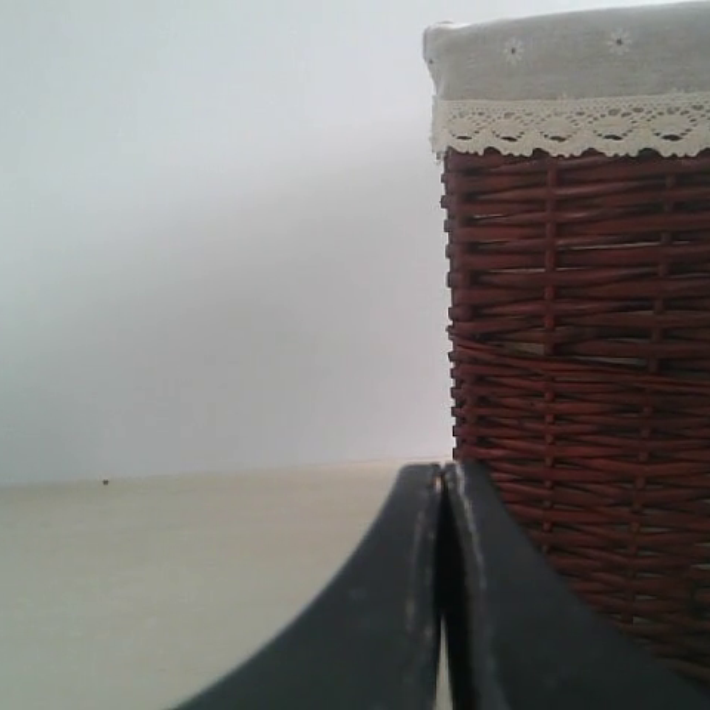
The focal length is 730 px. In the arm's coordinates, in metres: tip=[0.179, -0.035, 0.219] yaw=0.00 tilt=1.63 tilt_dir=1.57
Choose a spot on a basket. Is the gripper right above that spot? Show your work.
Basket: at (678, 416)
Going straight down, the gripper lands: below the picture
Offset right in the picture ≈ 0.077 m
Offset up in the picture ≈ 0.114 m
Picture right, in the arm's axes = (cos(yaw), sin(yaw)) = (cos(0.00), sin(0.00)) = (1.000, 0.000)
Picture up, in the arm's axes = (-sin(yaw), cos(yaw)) = (0.000, 1.000)
Move = offset right × picture right + offset up × picture up = 0.077 × (1.000, 0.000) + 0.114 × (0.000, 1.000) = (0.077, 0.114) m
Target = tip + move = (0.179, -0.035) + (0.077, 0.114) = (0.256, 0.079) m
Distance to move = √(0.077² + 0.114²) = 0.138 m
Lined up (within 0.02 m)? 0.138 ≥ 0.02, so no
